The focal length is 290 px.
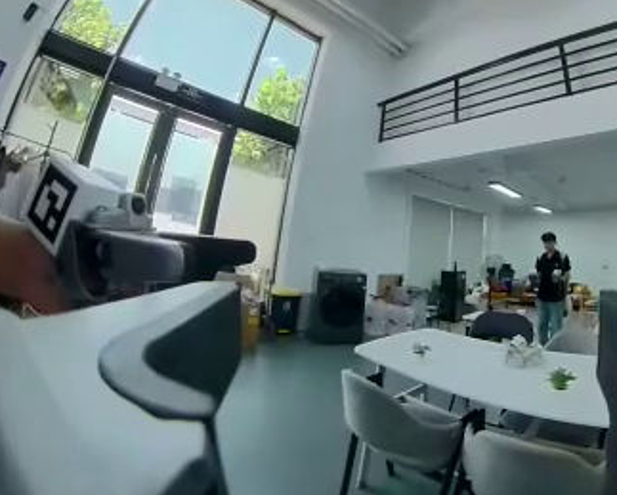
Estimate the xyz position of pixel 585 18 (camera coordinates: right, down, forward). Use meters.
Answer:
(3.094, -2.548, 1.552)

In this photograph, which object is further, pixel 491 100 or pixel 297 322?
pixel 297 322

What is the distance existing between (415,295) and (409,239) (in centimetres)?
120.8

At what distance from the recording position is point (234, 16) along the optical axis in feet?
11.939

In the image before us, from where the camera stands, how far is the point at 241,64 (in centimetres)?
382.9

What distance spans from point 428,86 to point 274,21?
2790 mm

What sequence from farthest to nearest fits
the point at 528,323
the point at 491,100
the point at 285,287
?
the point at 285,287 > the point at 491,100 > the point at 528,323

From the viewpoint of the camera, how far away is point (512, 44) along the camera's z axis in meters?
2.466

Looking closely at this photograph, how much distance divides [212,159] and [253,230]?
110.7 cm

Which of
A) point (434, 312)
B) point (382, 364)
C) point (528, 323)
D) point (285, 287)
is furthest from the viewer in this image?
point (434, 312)

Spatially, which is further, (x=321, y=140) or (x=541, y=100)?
(x=321, y=140)

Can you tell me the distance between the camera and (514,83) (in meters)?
2.459

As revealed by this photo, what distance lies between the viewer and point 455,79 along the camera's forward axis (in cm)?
322.3

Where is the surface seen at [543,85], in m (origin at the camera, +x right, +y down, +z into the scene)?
(2.611, -1.757, 2.157)

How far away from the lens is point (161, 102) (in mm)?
3449

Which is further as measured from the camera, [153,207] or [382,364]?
[153,207]

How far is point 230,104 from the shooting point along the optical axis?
3821 mm

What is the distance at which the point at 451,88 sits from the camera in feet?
10.987

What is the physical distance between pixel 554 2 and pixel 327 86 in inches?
146.42

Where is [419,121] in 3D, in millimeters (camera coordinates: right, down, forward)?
(1616, -1884, 3846)

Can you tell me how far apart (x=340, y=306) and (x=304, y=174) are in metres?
1.939

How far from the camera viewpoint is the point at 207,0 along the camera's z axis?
3427mm

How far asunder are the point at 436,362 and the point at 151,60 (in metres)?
4.412
